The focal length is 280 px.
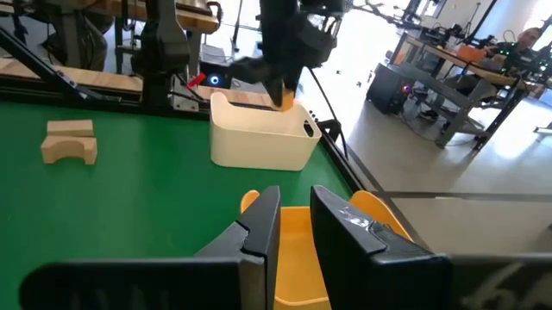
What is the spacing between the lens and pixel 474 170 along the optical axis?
2742mm

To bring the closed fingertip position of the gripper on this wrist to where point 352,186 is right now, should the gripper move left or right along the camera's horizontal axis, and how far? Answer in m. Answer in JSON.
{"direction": "right", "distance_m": 0.134}

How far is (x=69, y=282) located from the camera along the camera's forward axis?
0.113ft

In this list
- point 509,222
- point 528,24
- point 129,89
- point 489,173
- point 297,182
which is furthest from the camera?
point 528,24

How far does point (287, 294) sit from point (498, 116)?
3.65 metres

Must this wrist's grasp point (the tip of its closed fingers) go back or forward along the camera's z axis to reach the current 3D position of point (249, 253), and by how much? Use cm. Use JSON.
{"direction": "back", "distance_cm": 5.0}

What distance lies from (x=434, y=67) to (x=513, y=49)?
0.77 m

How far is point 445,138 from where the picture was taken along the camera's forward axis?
2982 millimetres

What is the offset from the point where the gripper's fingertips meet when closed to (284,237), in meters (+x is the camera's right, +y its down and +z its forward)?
(0.003, 0.098, 0.276)

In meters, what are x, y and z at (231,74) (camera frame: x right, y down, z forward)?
(-0.061, -0.111, 0.398)

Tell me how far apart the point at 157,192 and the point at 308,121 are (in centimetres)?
33.0

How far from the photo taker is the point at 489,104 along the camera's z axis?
2892mm

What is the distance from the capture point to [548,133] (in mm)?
4056

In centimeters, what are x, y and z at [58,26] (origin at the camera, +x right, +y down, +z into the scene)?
(-102.2, -59.6, 130.5)

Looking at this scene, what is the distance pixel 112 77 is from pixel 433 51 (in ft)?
11.28

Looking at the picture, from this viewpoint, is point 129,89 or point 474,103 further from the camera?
point 474,103

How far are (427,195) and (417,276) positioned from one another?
95.34 inches

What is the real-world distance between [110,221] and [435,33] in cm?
398.0

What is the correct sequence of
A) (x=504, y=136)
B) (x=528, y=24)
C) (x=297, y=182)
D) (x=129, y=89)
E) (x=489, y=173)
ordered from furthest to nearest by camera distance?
(x=504, y=136) > (x=528, y=24) > (x=489, y=173) > (x=129, y=89) > (x=297, y=182)

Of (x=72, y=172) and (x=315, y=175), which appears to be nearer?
(x=72, y=172)

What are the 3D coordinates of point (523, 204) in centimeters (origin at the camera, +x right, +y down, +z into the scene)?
(215.6, 45.3, 239.7)

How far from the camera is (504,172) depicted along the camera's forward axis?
9.368 feet

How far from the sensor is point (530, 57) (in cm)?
277.8

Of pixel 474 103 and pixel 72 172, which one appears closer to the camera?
pixel 72 172

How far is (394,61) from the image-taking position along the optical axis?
358.1cm

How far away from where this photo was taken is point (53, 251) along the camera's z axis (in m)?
0.29

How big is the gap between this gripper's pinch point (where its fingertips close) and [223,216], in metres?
0.30
